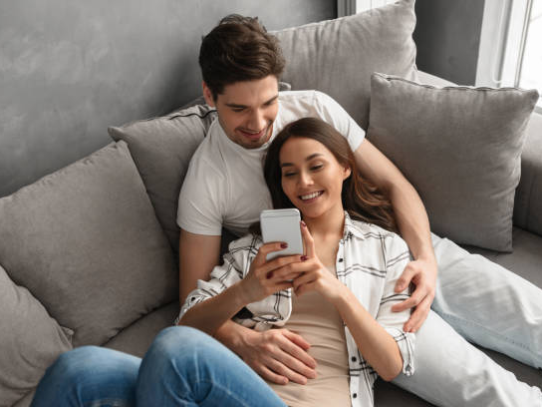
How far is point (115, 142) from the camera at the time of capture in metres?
1.70

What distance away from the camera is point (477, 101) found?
1651mm

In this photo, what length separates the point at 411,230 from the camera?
1.60m

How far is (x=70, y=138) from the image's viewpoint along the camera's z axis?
5.85 ft

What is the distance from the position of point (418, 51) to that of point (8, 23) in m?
1.74

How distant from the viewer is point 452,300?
1541mm

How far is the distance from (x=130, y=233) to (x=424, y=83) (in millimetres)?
1146

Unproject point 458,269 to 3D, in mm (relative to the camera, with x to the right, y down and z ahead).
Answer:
(531, 187, 1582)

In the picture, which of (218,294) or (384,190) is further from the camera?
(384,190)

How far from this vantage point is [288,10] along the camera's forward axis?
7.41 ft

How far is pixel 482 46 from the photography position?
2.29m

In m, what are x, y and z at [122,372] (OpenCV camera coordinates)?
(-0.30, 0.34, 1.15)

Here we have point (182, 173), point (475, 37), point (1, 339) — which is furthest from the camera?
point (475, 37)

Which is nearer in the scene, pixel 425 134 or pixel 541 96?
pixel 425 134

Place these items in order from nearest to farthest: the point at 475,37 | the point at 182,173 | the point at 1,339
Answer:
the point at 1,339 → the point at 182,173 → the point at 475,37

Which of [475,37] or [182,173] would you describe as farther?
[475,37]

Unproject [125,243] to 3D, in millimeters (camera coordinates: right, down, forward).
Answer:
(-409, 113, 1576)

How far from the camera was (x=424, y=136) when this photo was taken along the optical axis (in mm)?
1677

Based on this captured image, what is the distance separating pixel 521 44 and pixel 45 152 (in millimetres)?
1892

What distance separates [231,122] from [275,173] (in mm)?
186

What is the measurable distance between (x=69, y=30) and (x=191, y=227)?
704 mm

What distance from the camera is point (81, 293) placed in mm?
1518

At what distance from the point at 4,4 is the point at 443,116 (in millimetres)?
1277
